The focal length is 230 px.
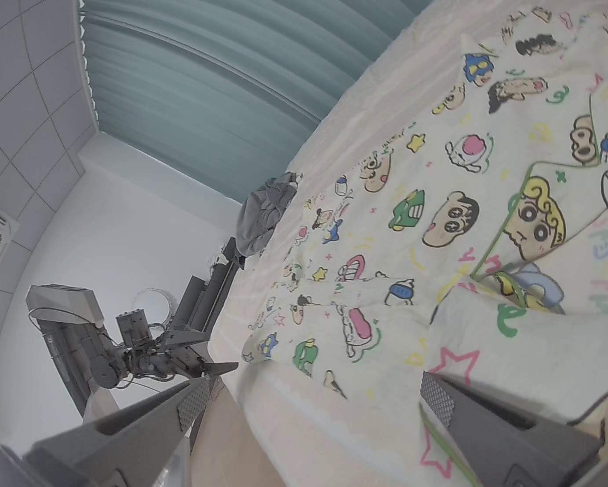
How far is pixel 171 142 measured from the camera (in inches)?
87.95

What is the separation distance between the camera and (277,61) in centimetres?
131.7

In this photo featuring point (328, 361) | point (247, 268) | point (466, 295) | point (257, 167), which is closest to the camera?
point (466, 295)

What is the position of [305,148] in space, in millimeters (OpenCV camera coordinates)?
(10, -586, 1362)

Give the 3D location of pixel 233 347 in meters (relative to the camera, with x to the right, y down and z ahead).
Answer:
(-0.198, 0.284, 0.575)

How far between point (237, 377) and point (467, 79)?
63.1 cm

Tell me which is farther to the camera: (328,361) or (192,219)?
(192,219)

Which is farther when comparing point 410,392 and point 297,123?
point 297,123

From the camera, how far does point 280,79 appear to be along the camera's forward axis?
1.424m

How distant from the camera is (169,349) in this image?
1.021ft

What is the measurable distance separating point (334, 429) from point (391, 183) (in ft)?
0.840

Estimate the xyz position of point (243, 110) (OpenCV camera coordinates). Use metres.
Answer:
(-0.494, -1.092, 1.708)

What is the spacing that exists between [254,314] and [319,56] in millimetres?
1539

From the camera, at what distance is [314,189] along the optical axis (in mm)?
606

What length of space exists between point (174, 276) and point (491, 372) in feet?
9.795

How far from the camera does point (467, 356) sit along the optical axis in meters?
0.073

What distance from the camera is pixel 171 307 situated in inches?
96.62

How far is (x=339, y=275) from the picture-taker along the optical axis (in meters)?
0.265

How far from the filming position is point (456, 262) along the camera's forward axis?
13.3 centimetres

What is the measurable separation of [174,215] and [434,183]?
9.645 feet

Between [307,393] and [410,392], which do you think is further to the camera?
[307,393]

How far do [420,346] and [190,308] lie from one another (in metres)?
2.698

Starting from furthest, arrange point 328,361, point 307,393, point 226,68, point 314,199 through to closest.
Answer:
point 226,68 > point 314,199 > point 307,393 > point 328,361
